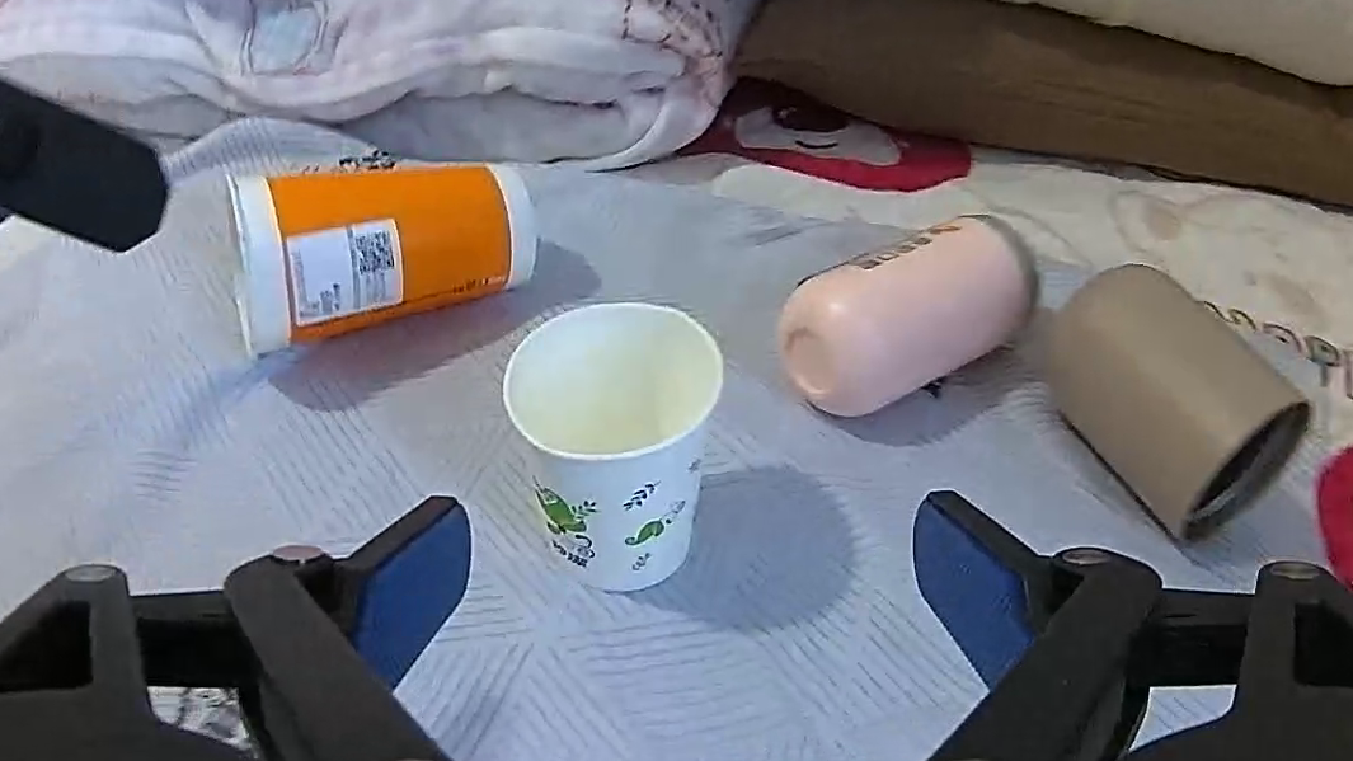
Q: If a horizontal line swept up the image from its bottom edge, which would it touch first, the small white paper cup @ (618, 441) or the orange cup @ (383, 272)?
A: the small white paper cup
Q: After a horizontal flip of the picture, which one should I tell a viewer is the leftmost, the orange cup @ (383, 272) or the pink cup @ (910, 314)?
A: the pink cup
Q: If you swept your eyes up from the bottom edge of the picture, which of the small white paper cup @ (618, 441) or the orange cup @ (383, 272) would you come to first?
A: the small white paper cup
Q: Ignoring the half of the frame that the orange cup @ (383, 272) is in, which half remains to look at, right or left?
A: right
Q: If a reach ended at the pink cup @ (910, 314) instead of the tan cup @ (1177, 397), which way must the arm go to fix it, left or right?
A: right
